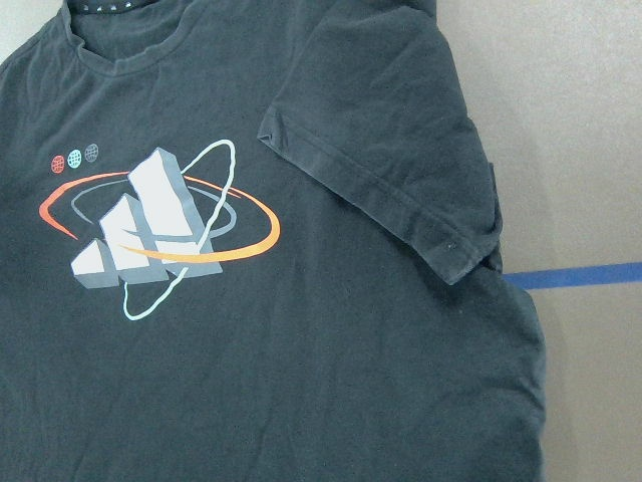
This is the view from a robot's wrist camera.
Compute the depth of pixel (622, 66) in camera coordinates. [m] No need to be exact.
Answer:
Approximately 0.26 m
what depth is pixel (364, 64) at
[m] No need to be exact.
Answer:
Approximately 0.31 m
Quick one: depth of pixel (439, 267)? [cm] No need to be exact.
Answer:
Approximately 26 cm
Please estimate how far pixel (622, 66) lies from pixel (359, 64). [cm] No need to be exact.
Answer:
Approximately 15 cm
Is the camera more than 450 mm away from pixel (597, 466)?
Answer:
No
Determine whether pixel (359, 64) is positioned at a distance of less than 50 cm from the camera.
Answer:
Yes
